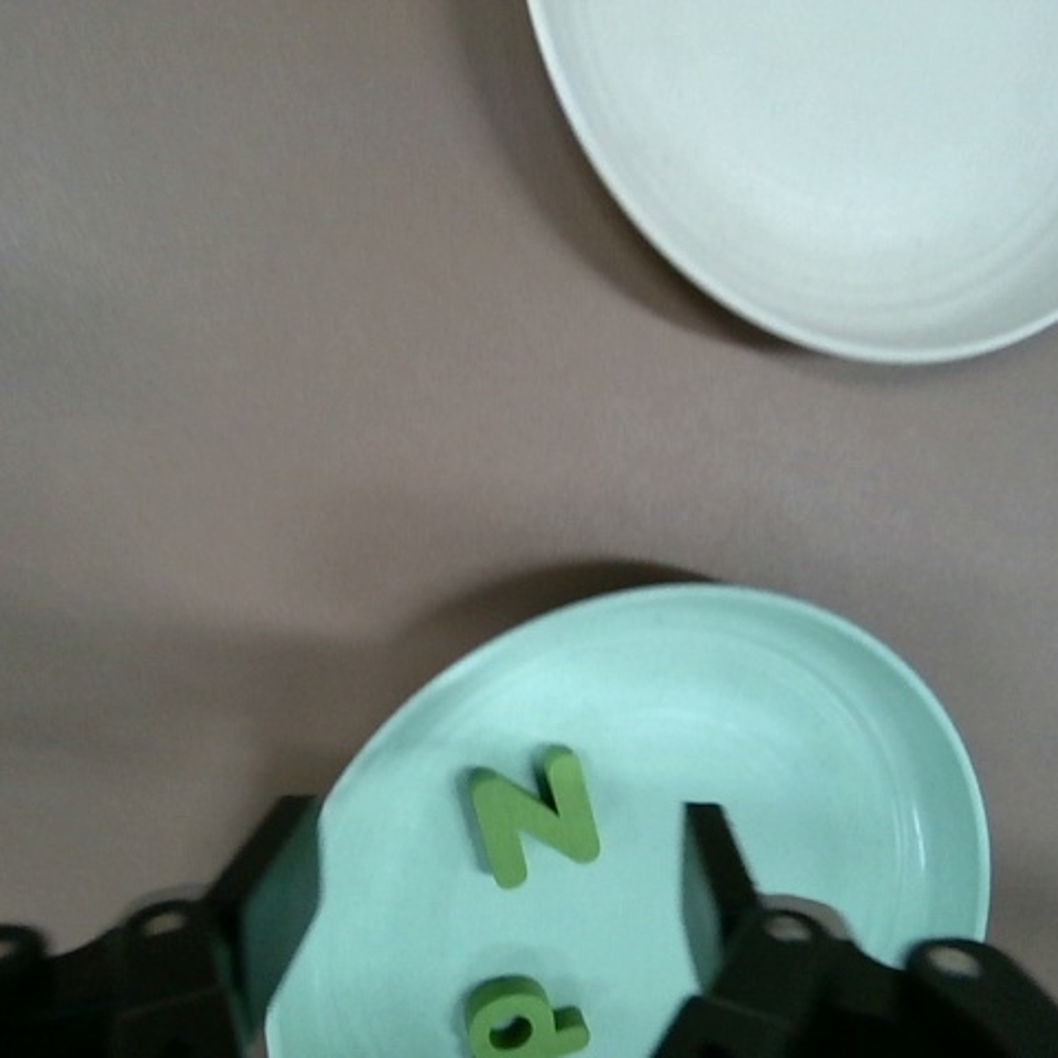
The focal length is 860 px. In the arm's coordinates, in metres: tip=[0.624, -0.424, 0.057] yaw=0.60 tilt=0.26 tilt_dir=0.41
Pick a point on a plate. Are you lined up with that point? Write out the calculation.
Plate: pixel (836, 728)
Spot straight below the gripper: (459, 759)
Gap right in the image ≈ 0.107 m
Gap up in the image ≈ -0.003 m
Image right, in the arm's axes = (cos(yaw), sin(yaw)) = (cos(0.60), sin(0.60)) = (0.825, 0.565)
Image up, in the arm's axes = (-sin(yaw), cos(yaw)) = (-0.565, 0.825)
Move = gap right × image right + gap up × image up = 0.107 × (0.825, 0.565) + (-0.003) × (-0.565, 0.825) = (0.090, 0.058) m
Target = tip + move = (0.624, -0.424) + (0.090, 0.058) = (0.714, -0.366) m
Length of the move = √(0.090² + 0.058²) = 0.107 m
Lined up (within 0.02 m)? 0.107 ≥ 0.02, so no
